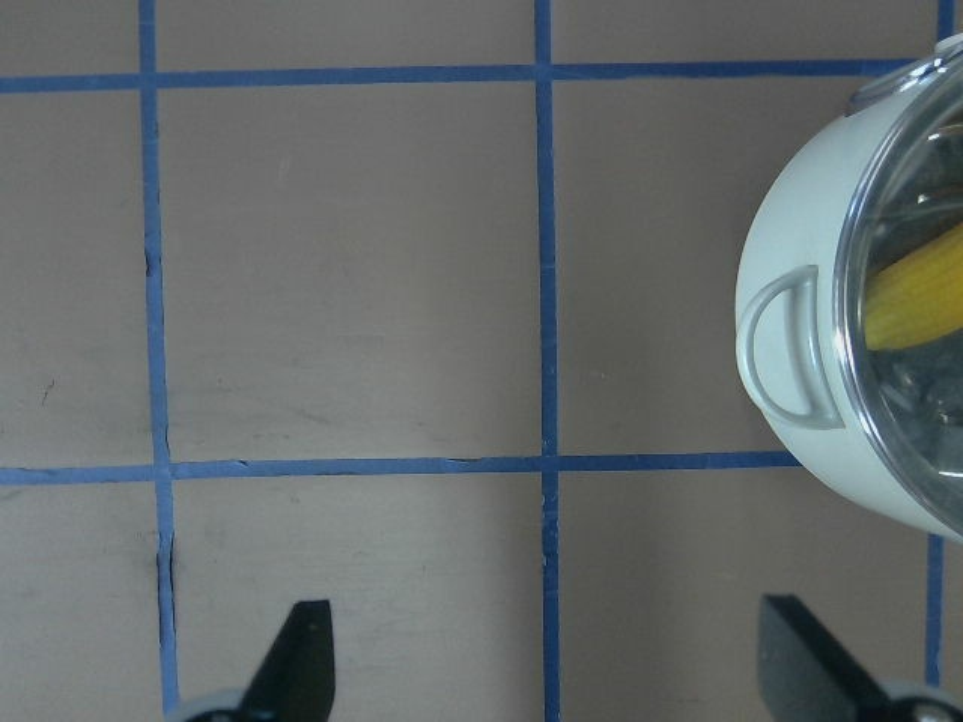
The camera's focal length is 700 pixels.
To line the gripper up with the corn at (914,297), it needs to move 198 mm to the right.
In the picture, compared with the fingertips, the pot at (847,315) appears higher.
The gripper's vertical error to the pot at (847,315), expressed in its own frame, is 64 mm up.
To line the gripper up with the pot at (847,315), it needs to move 138 mm to the right.
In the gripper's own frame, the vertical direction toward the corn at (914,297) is up.
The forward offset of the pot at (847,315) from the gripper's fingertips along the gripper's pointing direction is 136 mm.
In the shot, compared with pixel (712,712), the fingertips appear higher.
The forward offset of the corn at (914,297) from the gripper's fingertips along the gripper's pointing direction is 189 mm.
